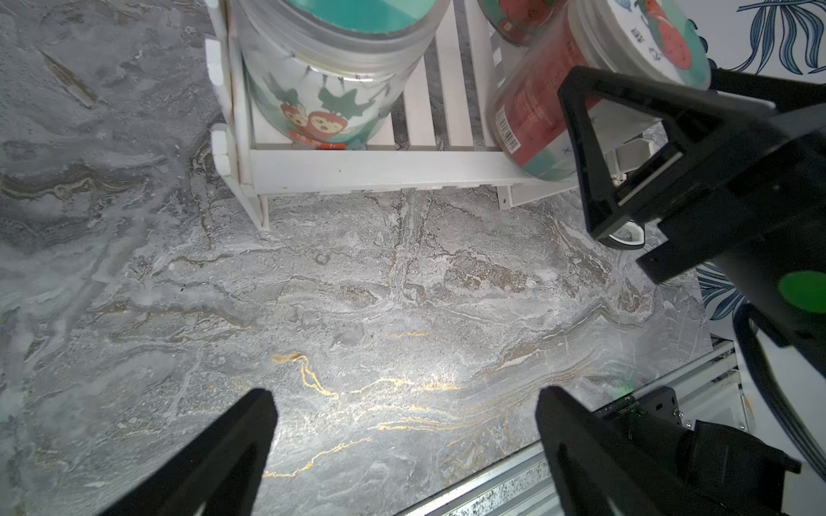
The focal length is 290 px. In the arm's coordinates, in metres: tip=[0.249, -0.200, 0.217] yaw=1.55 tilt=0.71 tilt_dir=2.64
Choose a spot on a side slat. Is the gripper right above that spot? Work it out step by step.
Side slat: at (460, 136)
Spot straight below the gripper: (329, 327)
Offset right in the image ≈ 0.069 m
Offset up in the image ≈ 0.135 m
Image right, in the arm's axes = (cos(yaw), sin(yaw)) = (cos(1.55), sin(1.55)) = (0.021, 1.000)
Image up, in the arm's axes = (-sin(yaw), cos(yaw)) = (-1.000, 0.021)
Move = offset right × image right + offset up × image up = 0.069 × (0.021, 1.000) + 0.135 × (-1.000, 0.021) = (-0.134, 0.072) m
Target = tip + move = (0.249, -0.200) + (-0.134, 0.072) = (0.115, -0.128) m
Length of the move = √((-0.134)² + 0.072²) = 0.152 m
Lined up (within 0.02 m)? 0.152 ≥ 0.02, so no
